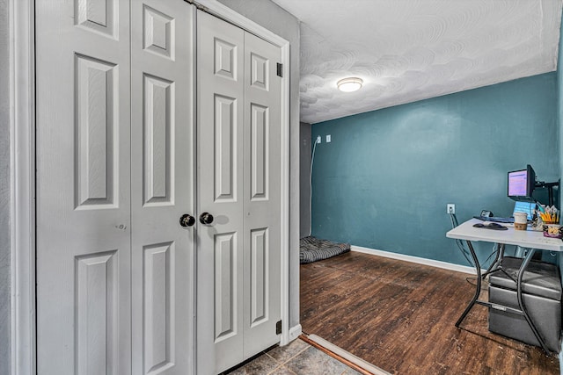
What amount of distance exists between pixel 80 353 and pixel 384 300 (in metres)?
2.33

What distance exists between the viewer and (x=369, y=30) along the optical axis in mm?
2035

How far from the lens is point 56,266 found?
0.96 m

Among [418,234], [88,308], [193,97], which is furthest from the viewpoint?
[418,234]

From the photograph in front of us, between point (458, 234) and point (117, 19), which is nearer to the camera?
point (117, 19)

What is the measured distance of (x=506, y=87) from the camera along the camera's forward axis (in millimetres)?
2982

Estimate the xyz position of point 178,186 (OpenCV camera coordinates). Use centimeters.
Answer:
(-50, 0, 128)

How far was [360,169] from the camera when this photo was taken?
4281 mm

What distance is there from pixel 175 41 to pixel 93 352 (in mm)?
1377

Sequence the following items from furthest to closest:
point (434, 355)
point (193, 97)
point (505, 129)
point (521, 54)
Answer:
point (505, 129), point (521, 54), point (434, 355), point (193, 97)

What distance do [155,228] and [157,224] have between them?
21 millimetres

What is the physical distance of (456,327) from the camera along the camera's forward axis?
6.68 feet

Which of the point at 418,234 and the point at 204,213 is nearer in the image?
the point at 204,213

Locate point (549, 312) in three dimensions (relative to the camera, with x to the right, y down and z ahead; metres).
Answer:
(1.74, 0.81, 1.73)

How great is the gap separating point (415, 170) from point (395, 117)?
835 mm

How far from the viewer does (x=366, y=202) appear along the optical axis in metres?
4.22

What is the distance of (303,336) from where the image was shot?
1.85 m

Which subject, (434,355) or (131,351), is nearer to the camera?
(131,351)

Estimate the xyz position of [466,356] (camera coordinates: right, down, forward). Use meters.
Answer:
(1.18, 1.08, 1.70)

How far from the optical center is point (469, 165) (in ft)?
10.6

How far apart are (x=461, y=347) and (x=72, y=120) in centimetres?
253

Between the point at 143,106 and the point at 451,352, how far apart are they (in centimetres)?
231

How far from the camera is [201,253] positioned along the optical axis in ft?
4.48
